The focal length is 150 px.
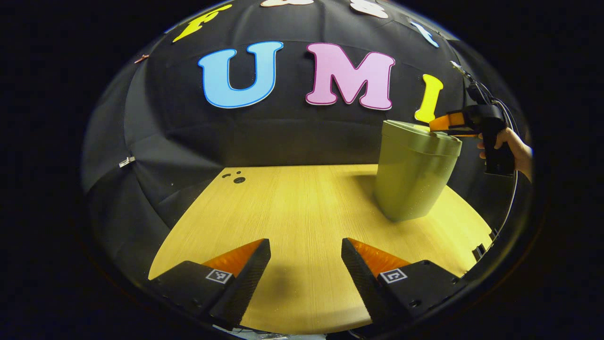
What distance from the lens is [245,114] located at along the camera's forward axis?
0.508 meters

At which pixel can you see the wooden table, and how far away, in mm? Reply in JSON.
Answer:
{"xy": [292, 212], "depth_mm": 444}

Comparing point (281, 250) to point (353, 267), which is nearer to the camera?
point (353, 267)

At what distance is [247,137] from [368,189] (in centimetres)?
54.2

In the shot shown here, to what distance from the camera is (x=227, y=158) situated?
64.0cm

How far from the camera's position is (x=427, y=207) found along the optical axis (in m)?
0.342

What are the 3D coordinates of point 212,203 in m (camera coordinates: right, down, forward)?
(-0.324, 0.120, 0.462)

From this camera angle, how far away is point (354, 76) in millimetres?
423

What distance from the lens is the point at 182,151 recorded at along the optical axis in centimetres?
54.5

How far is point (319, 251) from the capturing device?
316 millimetres

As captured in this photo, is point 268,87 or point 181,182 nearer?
point 268,87

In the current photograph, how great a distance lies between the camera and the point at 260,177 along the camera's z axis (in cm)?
63.5

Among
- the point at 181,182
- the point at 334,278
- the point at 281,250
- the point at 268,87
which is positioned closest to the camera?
the point at 334,278

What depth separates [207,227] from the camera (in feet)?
1.181

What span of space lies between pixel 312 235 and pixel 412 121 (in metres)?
0.661

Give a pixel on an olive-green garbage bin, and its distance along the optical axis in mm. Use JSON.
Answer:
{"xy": [415, 174], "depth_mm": 276}

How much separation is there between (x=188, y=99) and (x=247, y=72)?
28.0 centimetres

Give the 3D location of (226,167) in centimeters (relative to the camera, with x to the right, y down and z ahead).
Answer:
(-37.5, -3.8, 67.8)

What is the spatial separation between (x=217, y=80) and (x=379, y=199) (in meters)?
0.761
